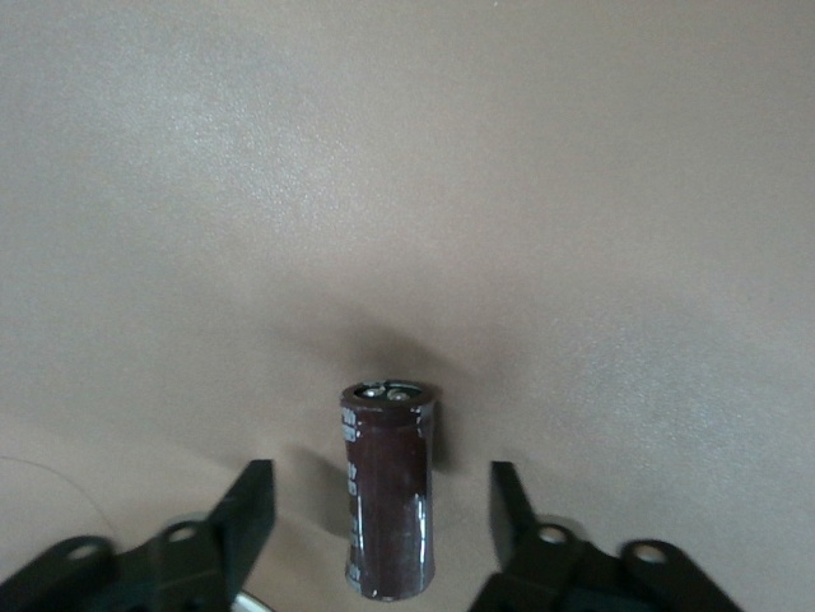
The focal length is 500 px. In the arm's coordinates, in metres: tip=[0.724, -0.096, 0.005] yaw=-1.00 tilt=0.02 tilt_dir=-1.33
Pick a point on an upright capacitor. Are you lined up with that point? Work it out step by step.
Upright capacitor: at (389, 504)
Spot straight below the gripper: (380, 498)
Error right in the picture ≈ 0.003 m
Error up in the picture ≈ 0.007 m
Picture right, in the arm's axes = (cos(yaw), sin(yaw)) = (cos(-1.00), sin(-1.00)) = (0.540, -0.841)
Picture up, in the arm's axes = (-sin(yaw), cos(yaw)) = (0.841, 0.540)
Move = error right * picture right + error up * picture up = 0.003 * (0.540, -0.841) + 0.007 * (0.841, 0.540) = (0.008, 0.001) m
Goal = tip + move = (0.724, -0.096) + (0.008, 0.001) = (0.732, -0.095) m
Length of the move = sqrt(0.008^2 + 0.001^2) = 0.008 m
Lined up (within 0.02 m)? 0.008 < 0.02, so yes
